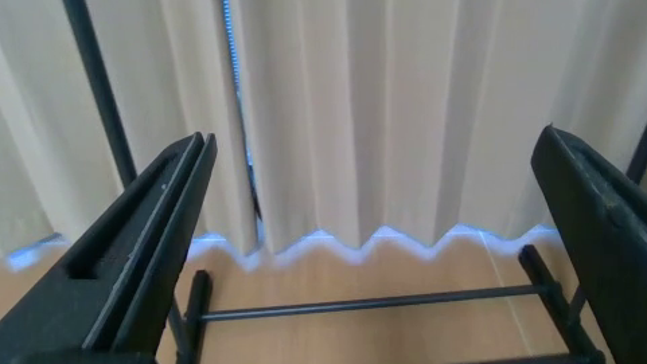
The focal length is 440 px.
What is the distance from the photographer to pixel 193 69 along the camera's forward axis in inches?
30.94

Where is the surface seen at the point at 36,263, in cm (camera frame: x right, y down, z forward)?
(-68.5, 19.5, 108.3)

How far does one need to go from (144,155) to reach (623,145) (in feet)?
3.139

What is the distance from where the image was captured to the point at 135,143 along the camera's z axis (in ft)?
2.795

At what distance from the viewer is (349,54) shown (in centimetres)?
73.0

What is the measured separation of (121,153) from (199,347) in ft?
1.572

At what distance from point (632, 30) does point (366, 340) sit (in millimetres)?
738

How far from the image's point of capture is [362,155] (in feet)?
2.882

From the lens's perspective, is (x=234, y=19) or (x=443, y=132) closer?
(x=234, y=19)

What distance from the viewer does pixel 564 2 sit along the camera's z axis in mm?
694

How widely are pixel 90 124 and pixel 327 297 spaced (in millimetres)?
597

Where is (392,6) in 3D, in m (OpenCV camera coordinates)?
(0.117, -0.302, 0.734)

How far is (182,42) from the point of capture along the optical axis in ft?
2.499

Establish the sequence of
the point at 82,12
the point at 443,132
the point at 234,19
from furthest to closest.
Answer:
1. the point at 443,132
2. the point at 234,19
3. the point at 82,12

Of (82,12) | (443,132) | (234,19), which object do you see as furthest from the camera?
(443,132)

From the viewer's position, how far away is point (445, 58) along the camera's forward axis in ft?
2.409

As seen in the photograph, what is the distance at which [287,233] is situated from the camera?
1.021 m

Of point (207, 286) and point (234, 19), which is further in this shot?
point (207, 286)

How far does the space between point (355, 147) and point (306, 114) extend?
11.5 centimetres

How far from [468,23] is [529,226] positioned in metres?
0.530

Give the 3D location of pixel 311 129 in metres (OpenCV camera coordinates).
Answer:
(-0.024, -0.106, 0.869)

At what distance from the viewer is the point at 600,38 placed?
0.728m
